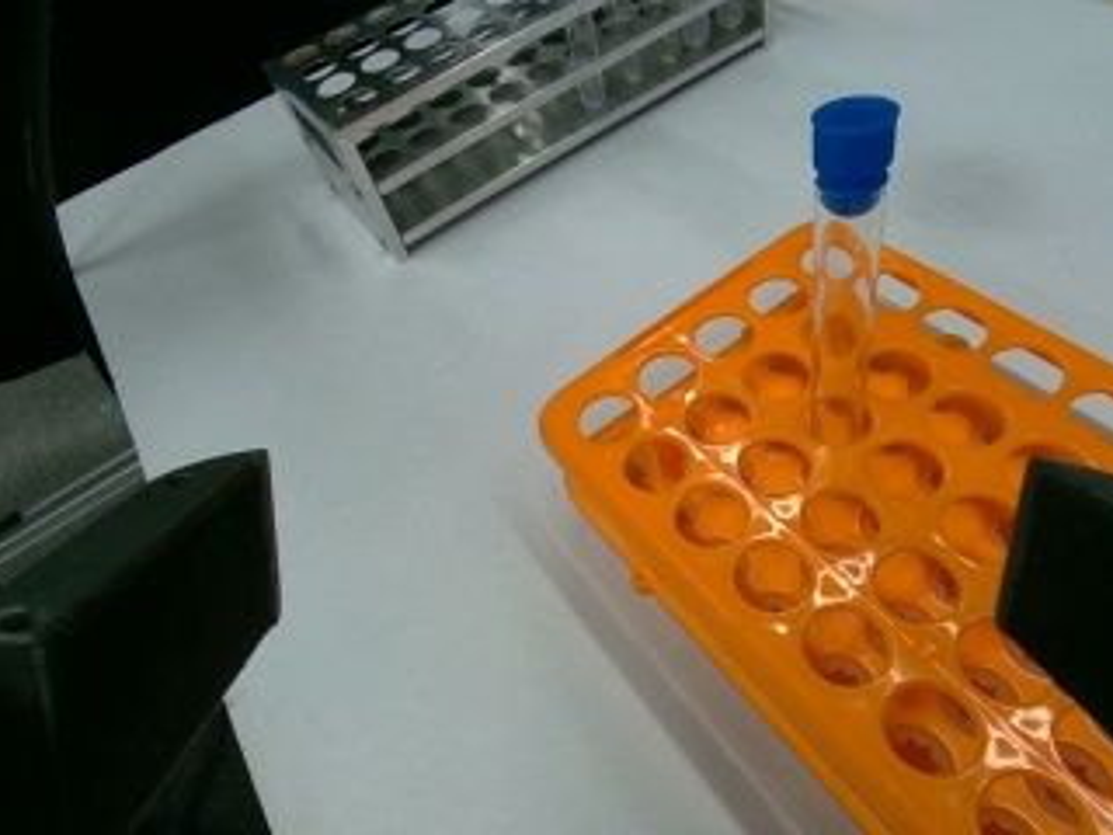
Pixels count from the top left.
Could a parallel gripper set to 0.03 metres close around the blue cap? Reply YES or NO.
YES

Give the true size of the blue cap along its longest axis. Give it in meters. A rough figure will do.
close to 0.02 metres

Which is farther from the spot the photo was taken from, the blue cap or the orange rack @ <812, 547>?
Probably the orange rack.

How far off is the blue cap @ <853, 123> from the metal rack @ <443, 95>? Give it in meters. A rough figure will do.
0.25 metres or so.

How far away does the metal rack @ <443, 95> sit from the point where this was shot? Give it in meters. A rough figure will do.
It's about 0.35 metres away.

